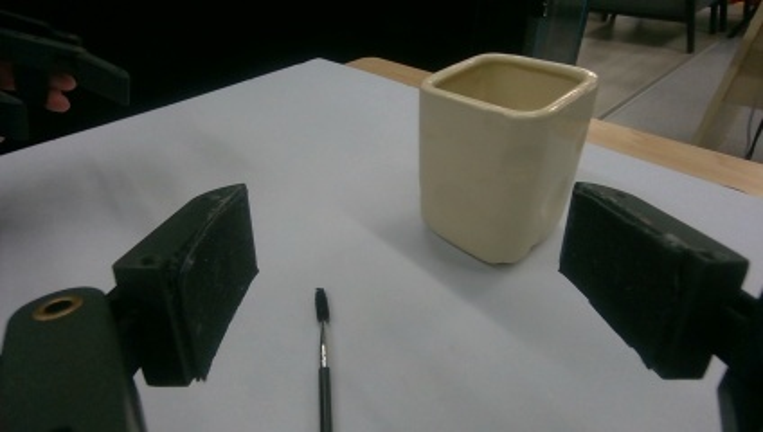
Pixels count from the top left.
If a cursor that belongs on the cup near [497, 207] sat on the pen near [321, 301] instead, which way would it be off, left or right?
left
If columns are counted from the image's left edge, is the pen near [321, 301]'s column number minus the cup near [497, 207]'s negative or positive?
negative
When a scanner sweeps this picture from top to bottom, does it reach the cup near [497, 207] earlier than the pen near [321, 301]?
yes
